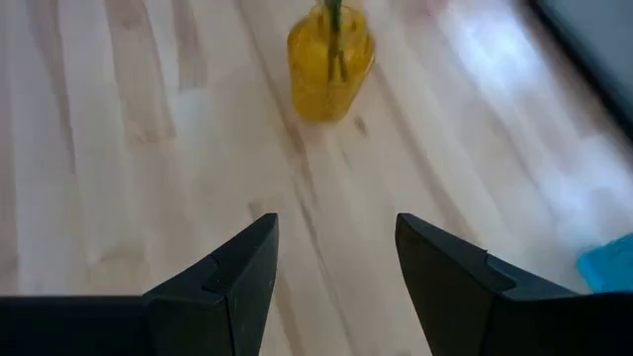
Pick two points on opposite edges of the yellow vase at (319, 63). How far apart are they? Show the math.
Actual size ≈ 6.7 cm
Edges: (289, 63), (371, 63)
Apparent size = 371 - 289 = 82 px
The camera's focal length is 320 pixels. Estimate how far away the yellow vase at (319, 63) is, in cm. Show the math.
Depth = focal length · actual size / apparent size = 320 · 6.7 / 82 = 26.1 cm
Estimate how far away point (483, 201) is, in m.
0.30
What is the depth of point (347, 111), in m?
0.31
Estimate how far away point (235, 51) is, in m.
0.33
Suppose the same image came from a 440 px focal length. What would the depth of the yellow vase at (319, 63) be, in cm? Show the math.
Depth = focal length · actual size / apparent size = 440 · 6.7 / 82 = 36.0 cm
